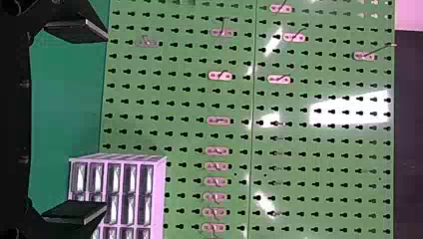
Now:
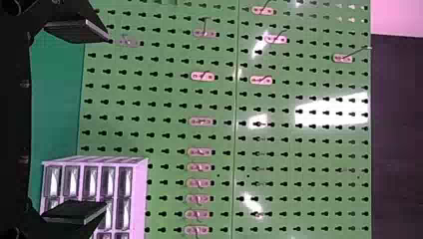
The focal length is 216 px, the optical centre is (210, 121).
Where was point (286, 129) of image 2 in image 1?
[304, 129]
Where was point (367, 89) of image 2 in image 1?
[390, 87]
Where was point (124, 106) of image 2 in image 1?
[143, 105]
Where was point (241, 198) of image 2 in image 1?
[258, 197]
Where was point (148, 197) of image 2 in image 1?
[166, 194]
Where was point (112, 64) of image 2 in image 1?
[132, 64]
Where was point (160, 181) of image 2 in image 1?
[178, 179]
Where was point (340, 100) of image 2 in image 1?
[361, 99]
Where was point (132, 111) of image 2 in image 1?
[151, 110]
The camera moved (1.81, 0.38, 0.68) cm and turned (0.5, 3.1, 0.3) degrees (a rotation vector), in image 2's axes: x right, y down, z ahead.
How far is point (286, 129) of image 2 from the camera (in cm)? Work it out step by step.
Match in image 1: (304, 129)
Lens distortion: small
Corrected for the turn = (304, 129) rotated by (-0.5, -3.1, -0.3) degrees = (290, 130)
Disparity in x = 290 - 286 = 4 px, too small to triangulate
Depth ≈ 73.7 cm
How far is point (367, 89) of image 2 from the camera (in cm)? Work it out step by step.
Match in image 1: (390, 87)
Lens distortion: small
Corrected for the turn = (390, 87) rotated by (-0.5, -3.1, -0.3) degrees = (371, 89)
Disparity in x = 371 - 367 = 4 px, too small to triangulate
Depth ≈ 77.6 cm
